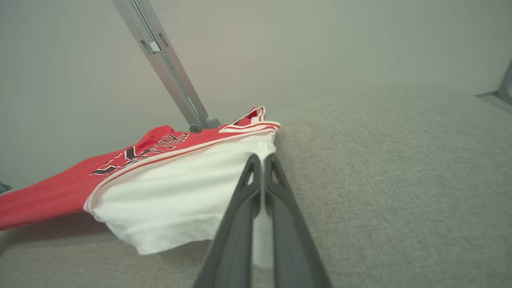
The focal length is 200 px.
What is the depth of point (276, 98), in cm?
57.4
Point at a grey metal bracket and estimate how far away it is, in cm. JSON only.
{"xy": [141, 10], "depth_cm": 43.4}
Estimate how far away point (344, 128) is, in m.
0.229
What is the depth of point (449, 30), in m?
0.481
